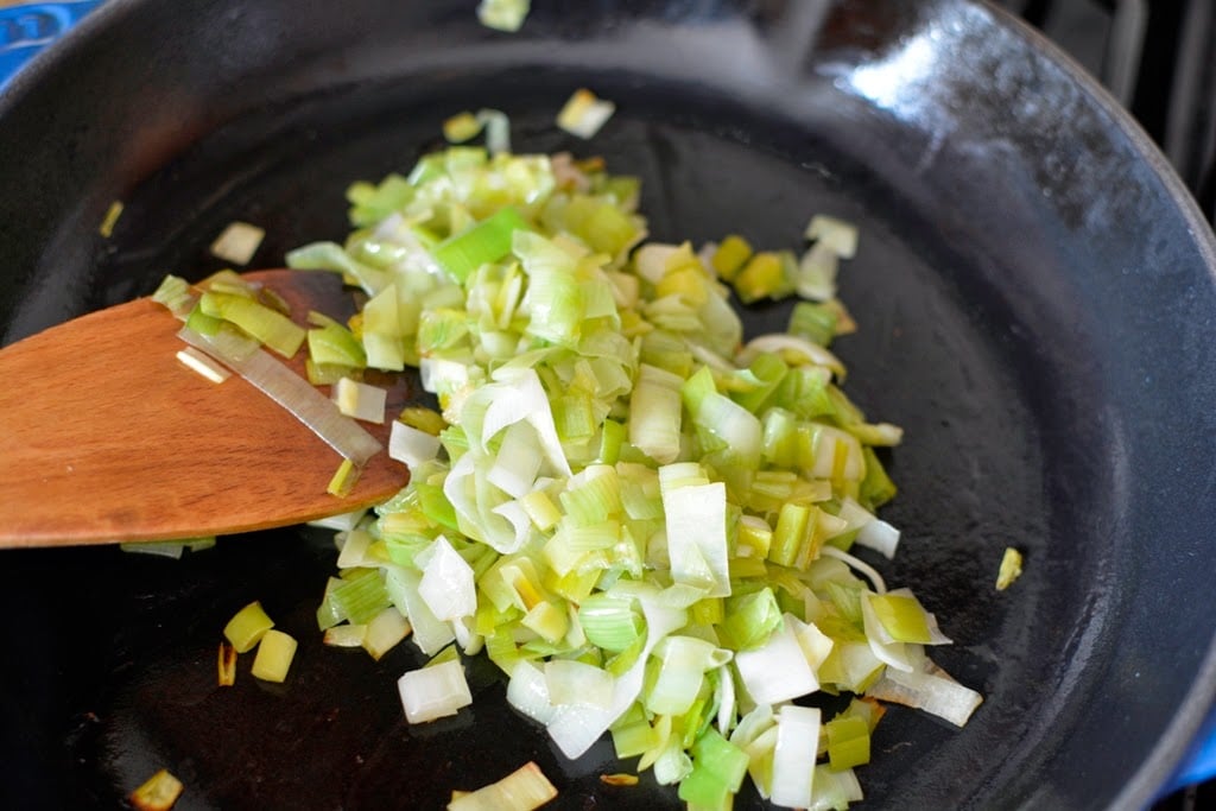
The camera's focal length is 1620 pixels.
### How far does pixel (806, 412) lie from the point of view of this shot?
About 382 mm.

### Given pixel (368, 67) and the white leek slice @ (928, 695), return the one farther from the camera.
Pixel (368, 67).

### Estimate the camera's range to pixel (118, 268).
About 403 mm.

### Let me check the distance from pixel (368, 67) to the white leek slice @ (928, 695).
About 224 mm.

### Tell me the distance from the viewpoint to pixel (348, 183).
About 429 mm.

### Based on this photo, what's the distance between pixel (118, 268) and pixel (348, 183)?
About 64 mm.

